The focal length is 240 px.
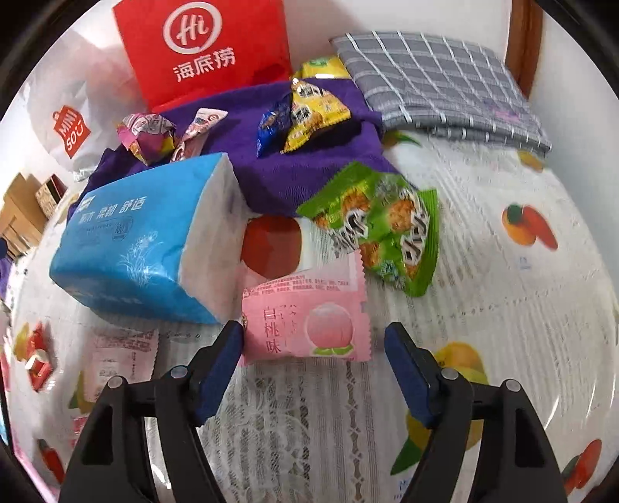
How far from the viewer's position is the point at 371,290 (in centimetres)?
13.3

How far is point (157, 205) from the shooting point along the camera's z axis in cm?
9.9

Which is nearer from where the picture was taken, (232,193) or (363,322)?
(363,322)

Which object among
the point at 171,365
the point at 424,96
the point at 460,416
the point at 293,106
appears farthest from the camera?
the point at 424,96

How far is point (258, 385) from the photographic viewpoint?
109mm

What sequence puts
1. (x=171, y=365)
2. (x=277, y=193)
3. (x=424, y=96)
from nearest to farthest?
(x=171, y=365) → (x=277, y=193) → (x=424, y=96)

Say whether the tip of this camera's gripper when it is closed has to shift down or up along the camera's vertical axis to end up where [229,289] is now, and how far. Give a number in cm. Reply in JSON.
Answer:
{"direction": "up", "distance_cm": 2.1}

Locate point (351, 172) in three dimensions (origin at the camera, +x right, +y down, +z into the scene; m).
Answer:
(0.016, -0.038, 0.095)

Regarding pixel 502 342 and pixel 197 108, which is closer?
pixel 502 342

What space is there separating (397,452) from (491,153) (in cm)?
30.6

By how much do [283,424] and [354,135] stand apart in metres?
0.214

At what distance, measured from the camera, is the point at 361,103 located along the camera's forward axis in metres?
0.194

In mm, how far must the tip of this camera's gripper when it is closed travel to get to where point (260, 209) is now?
92

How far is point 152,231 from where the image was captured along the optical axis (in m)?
0.091

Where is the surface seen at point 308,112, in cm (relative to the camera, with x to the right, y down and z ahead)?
(-0.5, -12.9, 17.4)

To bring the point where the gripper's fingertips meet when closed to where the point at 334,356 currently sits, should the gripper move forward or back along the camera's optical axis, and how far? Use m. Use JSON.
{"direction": "back", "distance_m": 0.026}

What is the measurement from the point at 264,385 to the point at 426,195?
14.6 cm

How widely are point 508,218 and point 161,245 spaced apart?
9.55 inches

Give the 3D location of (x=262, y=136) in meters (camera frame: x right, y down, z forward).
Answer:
(-0.047, -0.114, 0.188)

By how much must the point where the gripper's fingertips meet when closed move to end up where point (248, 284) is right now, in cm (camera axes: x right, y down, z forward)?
(-4.1, -2.4, 1.1)

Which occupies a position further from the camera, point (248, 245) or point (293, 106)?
point (293, 106)

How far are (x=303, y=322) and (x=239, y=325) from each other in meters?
0.030

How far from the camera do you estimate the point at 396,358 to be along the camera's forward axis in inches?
3.63

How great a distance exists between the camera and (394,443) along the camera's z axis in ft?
0.286

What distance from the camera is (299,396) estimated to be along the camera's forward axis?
106 millimetres

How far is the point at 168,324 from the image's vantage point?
0.128m

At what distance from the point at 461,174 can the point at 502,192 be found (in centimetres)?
4.7
